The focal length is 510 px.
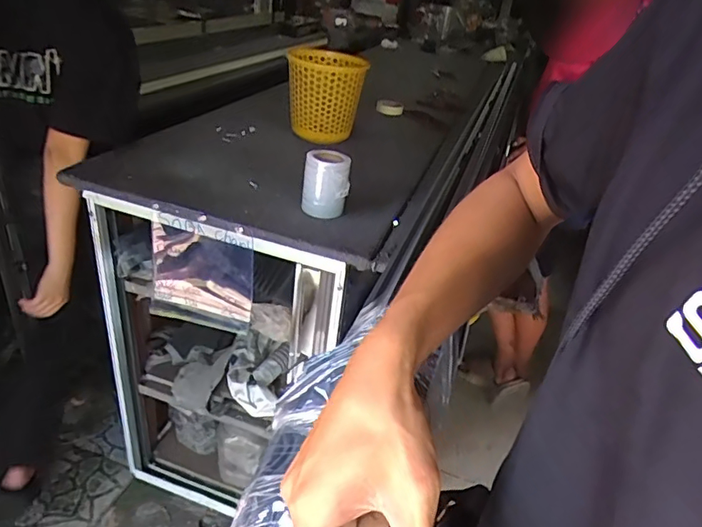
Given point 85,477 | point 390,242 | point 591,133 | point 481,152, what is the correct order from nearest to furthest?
point 591,133, point 390,242, point 481,152, point 85,477

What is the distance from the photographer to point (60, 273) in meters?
1.026

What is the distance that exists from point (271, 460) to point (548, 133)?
315mm

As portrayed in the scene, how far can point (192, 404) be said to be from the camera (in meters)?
1.178

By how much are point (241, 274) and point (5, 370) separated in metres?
1.088

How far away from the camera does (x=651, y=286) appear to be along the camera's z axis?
0.754 ft

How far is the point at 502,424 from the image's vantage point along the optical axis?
187.4 centimetres

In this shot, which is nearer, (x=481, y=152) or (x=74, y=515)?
(x=481, y=152)

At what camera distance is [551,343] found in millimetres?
2041

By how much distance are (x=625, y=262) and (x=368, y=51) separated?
2.749m

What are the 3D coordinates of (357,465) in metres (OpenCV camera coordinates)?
(0.004, 0.105, 0.265)

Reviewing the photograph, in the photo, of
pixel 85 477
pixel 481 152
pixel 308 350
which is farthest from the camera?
pixel 85 477

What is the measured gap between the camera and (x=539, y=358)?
6.421 feet

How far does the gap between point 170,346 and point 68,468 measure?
59.9 centimetres

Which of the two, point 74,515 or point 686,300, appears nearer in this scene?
point 686,300

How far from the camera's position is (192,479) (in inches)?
54.69

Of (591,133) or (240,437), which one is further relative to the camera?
(240,437)

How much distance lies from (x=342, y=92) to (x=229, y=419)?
0.808 m

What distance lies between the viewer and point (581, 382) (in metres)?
0.268

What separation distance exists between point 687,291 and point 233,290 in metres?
0.823

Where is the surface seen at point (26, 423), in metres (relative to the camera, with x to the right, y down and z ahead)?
(-1.055, 0.520, 1.657)

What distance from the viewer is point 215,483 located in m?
1.374

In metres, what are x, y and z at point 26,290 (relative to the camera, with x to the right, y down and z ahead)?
(-0.914, 0.075, 1.435)
